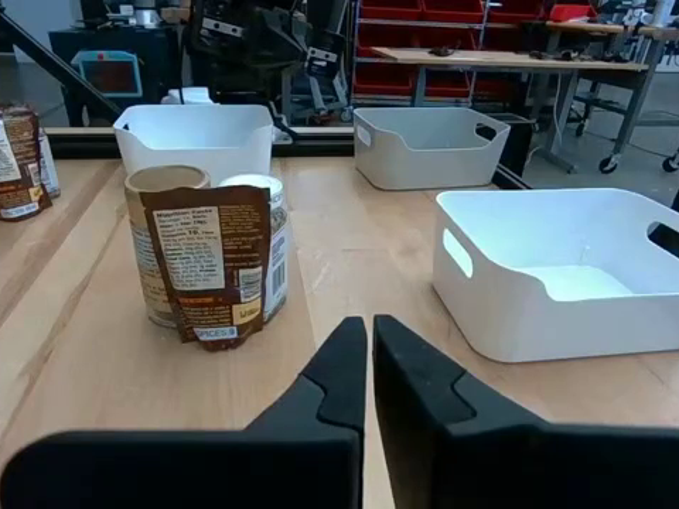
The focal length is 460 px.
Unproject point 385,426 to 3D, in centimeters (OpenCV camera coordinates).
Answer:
(0.8, 3.2, 8.5)

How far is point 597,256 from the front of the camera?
446 mm

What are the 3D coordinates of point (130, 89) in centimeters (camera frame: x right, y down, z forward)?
(-121.1, -95.5, 258.5)

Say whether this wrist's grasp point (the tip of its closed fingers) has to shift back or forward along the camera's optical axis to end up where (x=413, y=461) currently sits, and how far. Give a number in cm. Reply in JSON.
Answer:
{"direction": "back", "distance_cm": 4.1}

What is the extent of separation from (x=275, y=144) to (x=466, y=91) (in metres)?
3.90

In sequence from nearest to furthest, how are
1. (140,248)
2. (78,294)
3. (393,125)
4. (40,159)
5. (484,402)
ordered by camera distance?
1. (484,402)
2. (140,248)
3. (78,294)
4. (40,159)
5. (393,125)

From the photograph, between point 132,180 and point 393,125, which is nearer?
point 132,180

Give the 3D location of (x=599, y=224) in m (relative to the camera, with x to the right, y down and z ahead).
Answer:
(0.242, -0.028, 0.436)

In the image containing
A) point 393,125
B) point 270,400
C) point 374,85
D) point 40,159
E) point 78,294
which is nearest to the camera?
point 270,400

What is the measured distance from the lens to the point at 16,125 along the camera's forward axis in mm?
460

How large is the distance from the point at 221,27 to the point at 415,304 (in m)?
0.36

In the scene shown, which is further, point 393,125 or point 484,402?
point 393,125

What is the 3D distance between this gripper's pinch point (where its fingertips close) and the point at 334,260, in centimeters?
34.2

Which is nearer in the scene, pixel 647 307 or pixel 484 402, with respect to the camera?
pixel 484 402

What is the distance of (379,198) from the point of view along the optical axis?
59.9cm

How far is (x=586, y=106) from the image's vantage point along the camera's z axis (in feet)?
13.65

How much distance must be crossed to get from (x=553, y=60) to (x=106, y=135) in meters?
3.42

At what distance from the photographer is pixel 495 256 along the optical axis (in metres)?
0.44

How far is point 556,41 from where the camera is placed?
3.92 m

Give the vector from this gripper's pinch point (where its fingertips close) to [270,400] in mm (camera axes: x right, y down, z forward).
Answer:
(-50, 75, 180)

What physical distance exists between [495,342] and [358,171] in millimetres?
417

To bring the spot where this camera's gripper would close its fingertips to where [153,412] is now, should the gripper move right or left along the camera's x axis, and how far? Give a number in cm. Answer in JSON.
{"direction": "left", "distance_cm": 12.0}

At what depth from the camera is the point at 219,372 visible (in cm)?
30.9

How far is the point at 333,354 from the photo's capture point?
0.08m

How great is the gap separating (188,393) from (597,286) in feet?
1.21

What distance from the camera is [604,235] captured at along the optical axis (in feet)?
1.43

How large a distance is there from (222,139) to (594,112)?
14.950ft
